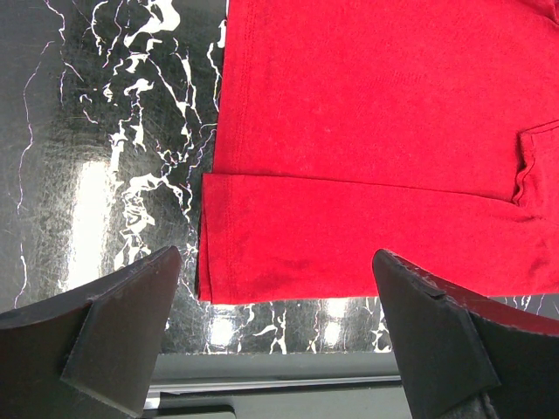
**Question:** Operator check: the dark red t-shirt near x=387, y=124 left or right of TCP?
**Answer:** right

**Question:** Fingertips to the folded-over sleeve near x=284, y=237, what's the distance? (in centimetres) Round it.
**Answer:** 17

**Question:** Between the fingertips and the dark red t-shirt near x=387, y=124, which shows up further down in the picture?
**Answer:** The fingertips.

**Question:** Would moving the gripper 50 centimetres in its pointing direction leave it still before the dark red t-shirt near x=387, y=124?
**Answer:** No.

